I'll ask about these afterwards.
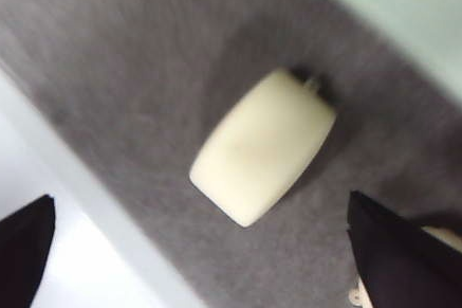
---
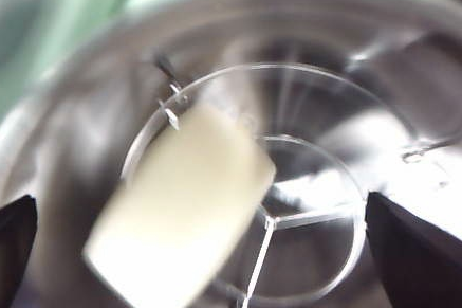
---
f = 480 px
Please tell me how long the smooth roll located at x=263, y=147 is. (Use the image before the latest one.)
~69 mm

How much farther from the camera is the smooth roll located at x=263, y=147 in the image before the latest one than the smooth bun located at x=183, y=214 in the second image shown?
43 mm

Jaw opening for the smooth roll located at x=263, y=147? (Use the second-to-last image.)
~36 mm

